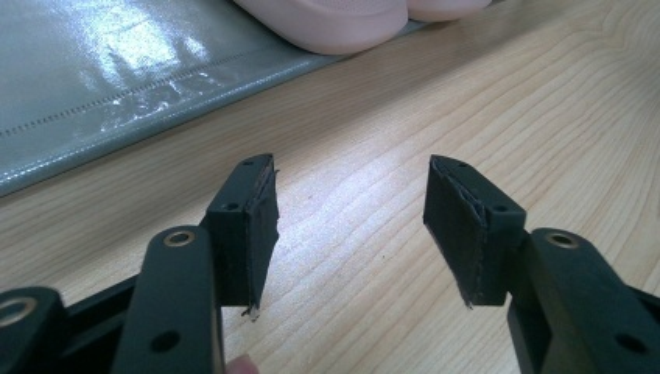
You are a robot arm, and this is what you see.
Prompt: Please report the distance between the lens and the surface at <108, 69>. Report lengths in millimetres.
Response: 172 millimetres.

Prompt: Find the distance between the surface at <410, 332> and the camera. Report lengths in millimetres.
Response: 141 millimetres.

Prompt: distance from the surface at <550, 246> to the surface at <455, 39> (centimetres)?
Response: 23.6 centimetres.

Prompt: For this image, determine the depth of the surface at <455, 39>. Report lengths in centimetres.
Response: 26.1 centimetres.

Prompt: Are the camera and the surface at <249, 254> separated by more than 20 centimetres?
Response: No.

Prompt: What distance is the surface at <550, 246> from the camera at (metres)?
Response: 0.069 metres.

